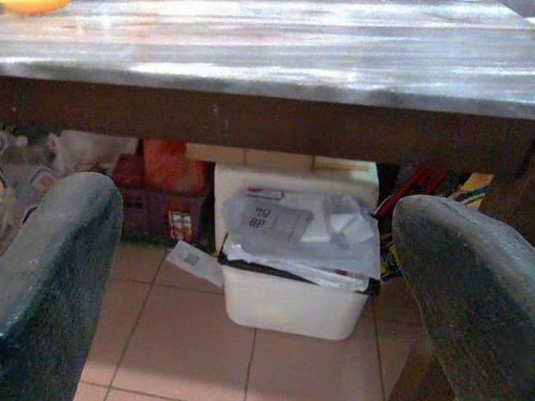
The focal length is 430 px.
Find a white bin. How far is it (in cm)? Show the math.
Position in the image: (262, 301)
Edges: (224, 293), (356, 320)
Apparent span = √((356 − 224)² + (320 − 293)²) = 135 px
True span ≈ 28.3 cm
Depth = focal length × true span / apparent span = 430 × 28.3 / 135 = 90.1 cm
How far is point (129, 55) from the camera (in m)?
0.433
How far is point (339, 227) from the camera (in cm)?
86.9
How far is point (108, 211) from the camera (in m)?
0.089
